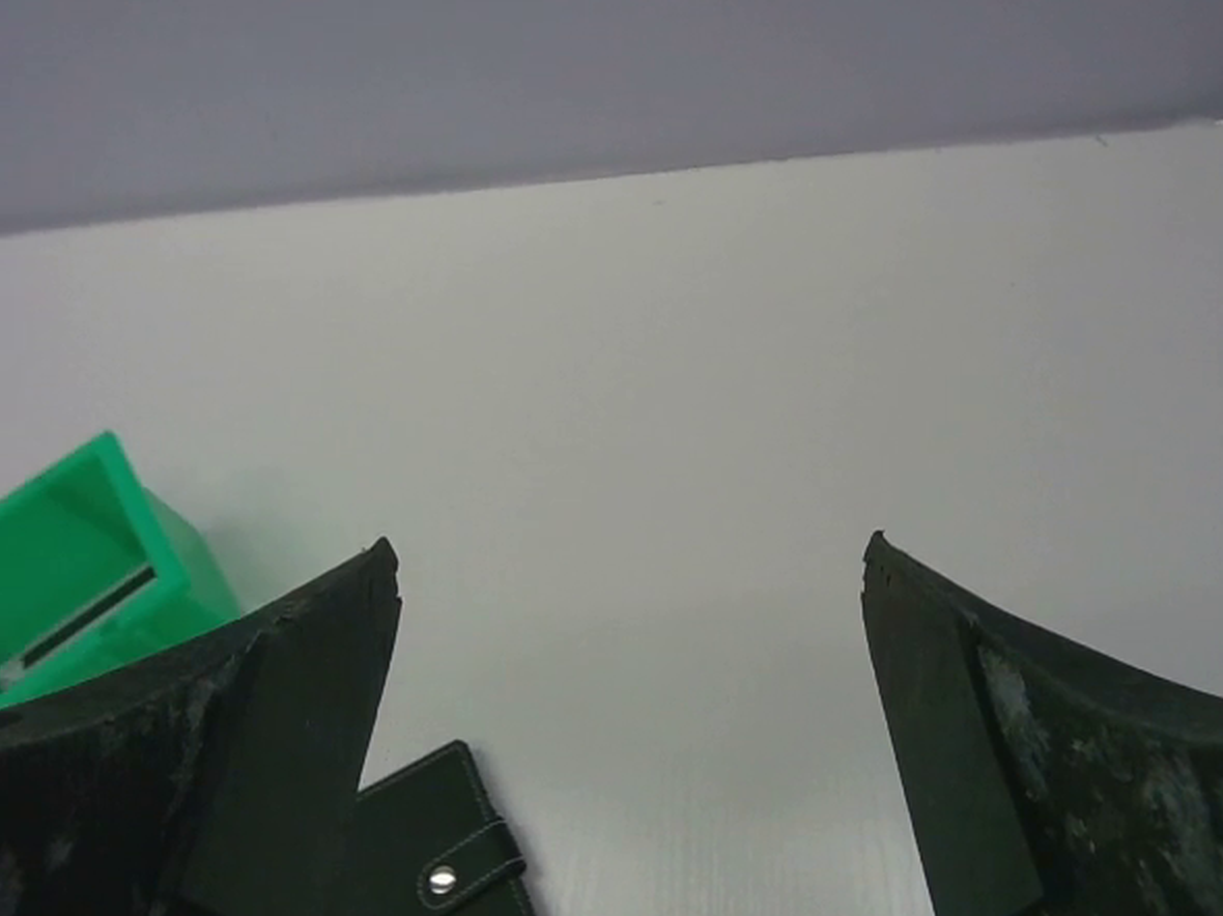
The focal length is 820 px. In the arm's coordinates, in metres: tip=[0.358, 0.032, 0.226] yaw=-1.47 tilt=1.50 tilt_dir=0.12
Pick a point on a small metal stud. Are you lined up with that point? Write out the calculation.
Small metal stud: at (440, 879)
Where the gripper would land if lowered vertically: (742, 819)
Gap right in the picture: about -0.115 m
Gap up in the picture: about -0.021 m
Picture right, in the arm's axes = (cos(yaw), sin(yaw)) = (cos(-1.47), sin(-1.47)) = (0.101, -0.995)
Picture up, in the arm's axes = (-sin(yaw), cos(yaw)) = (0.995, 0.101)
Move = gap right * picture right + gap up * picture up = -0.115 * (0.101, -0.995) + (-0.021) * (0.995, 0.101) = (-0.033, 0.112) m
New position = tip + move = (0.358, 0.032) + (-0.033, 0.112) = (0.325, 0.144) m
Length of the move = sqrt((-0.033)^2 + 0.112^2) = 0.117 m
Lined up (within 0.02 m)? 0.117 >= 0.02, so no
